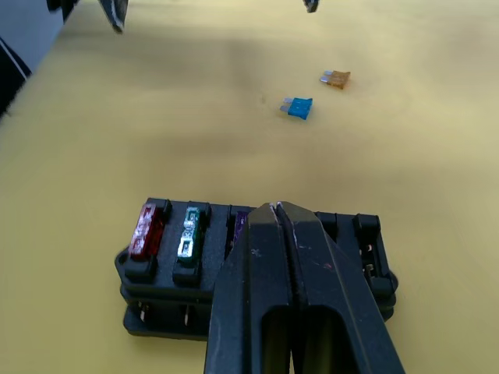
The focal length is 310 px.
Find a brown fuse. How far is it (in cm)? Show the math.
Location: (336, 79)
Edge pixels: (320, 78), (348, 80)
Apparent size = √((348 - 320)² + (80 - 78)²) = 28 px
Real size ≈ 2.0 cm
Distance = focal length × real size / apparent size = 310 × 2.0 / 28 = 22.1 cm
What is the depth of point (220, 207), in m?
0.122
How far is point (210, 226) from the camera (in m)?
0.116
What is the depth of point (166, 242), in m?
0.111
